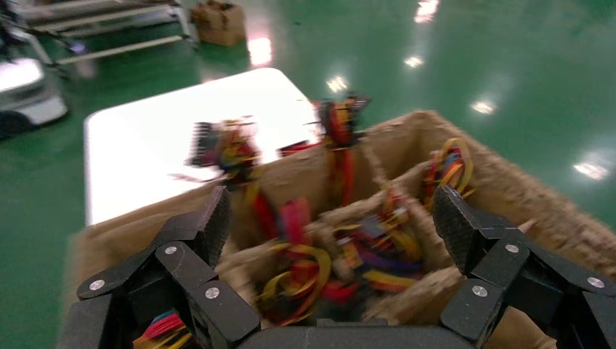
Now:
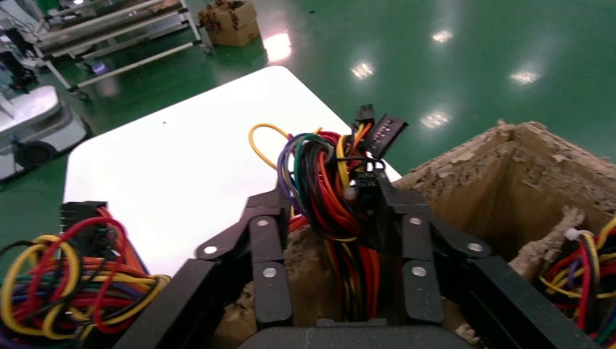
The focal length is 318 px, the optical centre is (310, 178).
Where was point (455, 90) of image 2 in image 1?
[417, 109]
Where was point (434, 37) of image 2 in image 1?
[405, 62]
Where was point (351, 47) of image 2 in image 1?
[329, 60]
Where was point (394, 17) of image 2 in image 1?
[371, 39]
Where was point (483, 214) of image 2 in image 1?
[408, 160]
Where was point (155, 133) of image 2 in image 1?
[167, 110]
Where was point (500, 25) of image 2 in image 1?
[459, 58]
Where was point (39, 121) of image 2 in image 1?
[21, 92]
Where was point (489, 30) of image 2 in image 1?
[450, 62]
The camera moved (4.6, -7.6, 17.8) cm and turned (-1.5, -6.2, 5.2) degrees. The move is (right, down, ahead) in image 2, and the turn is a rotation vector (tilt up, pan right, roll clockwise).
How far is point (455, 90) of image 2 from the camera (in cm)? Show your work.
Match in image 1: (417, 109)
Lens distortion: small
With the camera's turn undone = (417, 109) rotated by (1.5, 6.2, -5.2) degrees = (450, 86)
Shift in x = 450 − 455 = -5 px, too small to triangulate
Depth by eye ≈ 182.1 cm
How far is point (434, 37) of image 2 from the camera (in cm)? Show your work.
Match in image 1: (405, 62)
Lens distortion: small
With the camera's turn undone = (405, 62) rotated by (1.5, 6.2, -5.2) degrees = (433, 38)
Shift in x = 433 − 434 = -1 px, too small to triangulate
Depth by eye ≈ 226.9 cm
